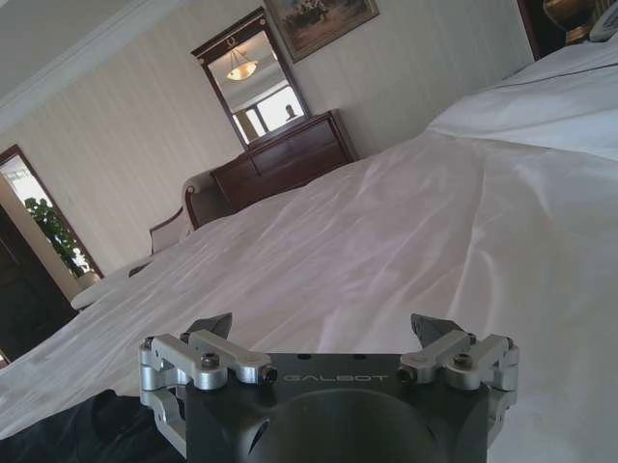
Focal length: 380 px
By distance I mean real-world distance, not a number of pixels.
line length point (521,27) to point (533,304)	3.38 m
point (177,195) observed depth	3.85 m
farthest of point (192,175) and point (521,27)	Point (192,175)
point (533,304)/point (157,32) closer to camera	Point (533,304)
